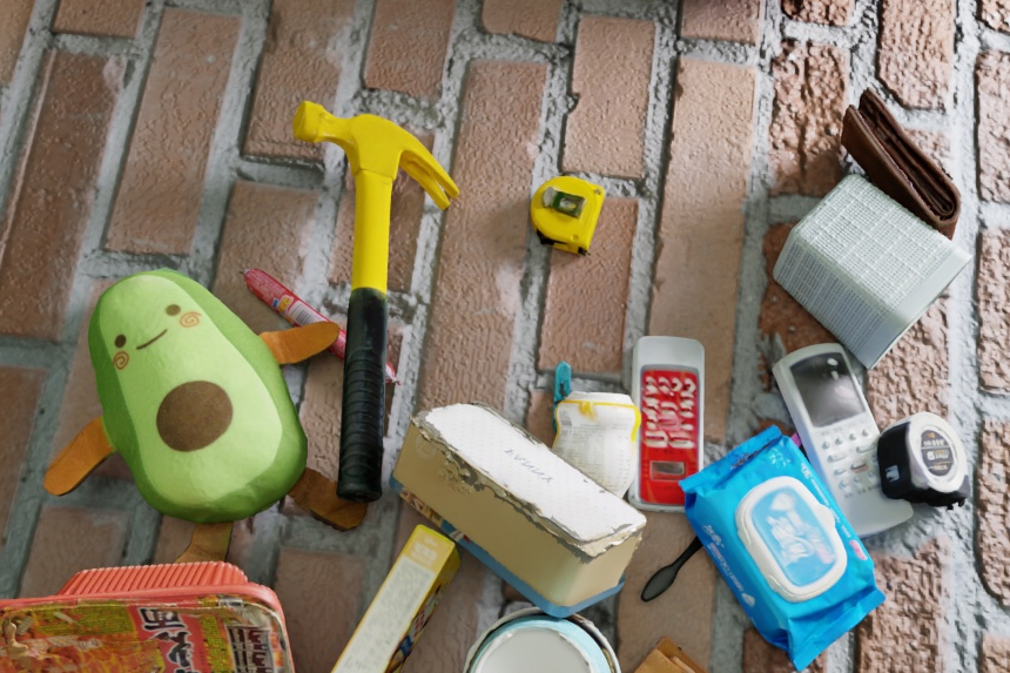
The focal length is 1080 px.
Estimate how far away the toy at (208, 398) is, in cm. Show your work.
Opposite edges: (246, 324), (177, 562)
Actual span ≈ 17.5 cm
Apparent span = sqrt((246 - 177)^2 + (562 - 324)^2) = 248 px
Distance = focal length * actual span / apparent span = 1080 * 17.5 / 248 = 76.2 cm
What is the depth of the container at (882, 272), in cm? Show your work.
Opposite edges: (810, 210), (921, 315)
Actual span ≈ 11.7 cm
Apparent span = sqrt((921 - 810)^2 + (315 - 210)^2) = 153 px
Distance = focal length * actual span / apparent span = 1080 * 11.7 / 153 = 82.6 cm
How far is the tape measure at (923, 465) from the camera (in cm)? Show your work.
Opposite edges: (928, 412), (928, 505)
Actual span ≈ 6.9 cm
Apparent span = 505 - 412 = 93 px
Distance = focal length * actual span / apparent span = 1080 * 6.9 / 93 = 80.1 cm
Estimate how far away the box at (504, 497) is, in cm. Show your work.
Opposite edges: (406, 431), (621, 582)
Actual span ≈ 17.7 cm
Apparent span = sqrt((621 - 406)^2 + (582 - 431)^2) = 263 px
Distance = focal length * actual span / apparent span = 1080 * 17.7 / 263 = 72.7 cm
